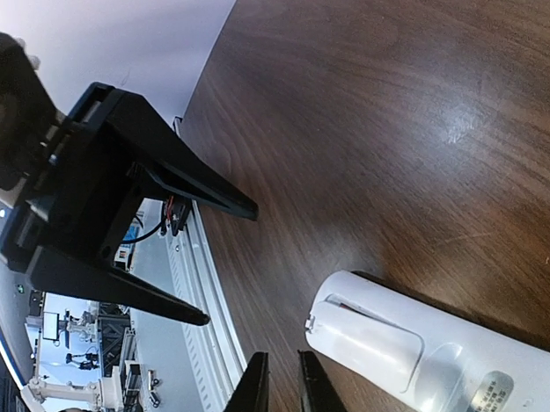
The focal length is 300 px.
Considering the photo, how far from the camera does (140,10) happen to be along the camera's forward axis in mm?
447

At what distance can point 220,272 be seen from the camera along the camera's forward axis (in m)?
0.31

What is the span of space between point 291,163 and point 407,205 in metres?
0.11

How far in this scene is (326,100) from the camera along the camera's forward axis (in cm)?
20.7

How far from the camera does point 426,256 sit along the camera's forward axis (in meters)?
0.13

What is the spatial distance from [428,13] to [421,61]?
3.6cm

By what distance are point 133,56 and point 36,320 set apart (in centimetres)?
360.5

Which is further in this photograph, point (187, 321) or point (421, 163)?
point (421, 163)

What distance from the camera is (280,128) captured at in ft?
0.83

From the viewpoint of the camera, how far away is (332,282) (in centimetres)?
15.3

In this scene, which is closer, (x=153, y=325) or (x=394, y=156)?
(x=394, y=156)

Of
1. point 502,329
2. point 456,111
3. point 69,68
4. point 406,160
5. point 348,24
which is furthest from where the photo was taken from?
point 69,68

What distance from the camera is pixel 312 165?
20.8cm

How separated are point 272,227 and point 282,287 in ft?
0.17

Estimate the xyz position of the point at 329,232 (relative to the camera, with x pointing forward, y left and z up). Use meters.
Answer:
(0.184, -0.034, -0.016)

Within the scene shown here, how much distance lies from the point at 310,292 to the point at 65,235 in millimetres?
148

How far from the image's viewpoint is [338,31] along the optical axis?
0.21m

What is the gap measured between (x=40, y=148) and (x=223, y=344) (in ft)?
0.80

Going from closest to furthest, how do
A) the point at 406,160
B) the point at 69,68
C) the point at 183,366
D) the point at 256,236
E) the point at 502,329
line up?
1. the point at 502,329
2. the point at 406,160
3. the point at 256,236
4. the point at 183,366
5. the point at 69,68

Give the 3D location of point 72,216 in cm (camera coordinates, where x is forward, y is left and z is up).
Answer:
(11.2, 9.0, -0.5)

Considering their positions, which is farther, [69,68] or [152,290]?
[69,68]

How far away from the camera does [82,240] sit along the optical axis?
0.13 m

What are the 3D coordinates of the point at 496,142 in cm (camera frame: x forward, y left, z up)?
(10.3, -9.7, 2.8)
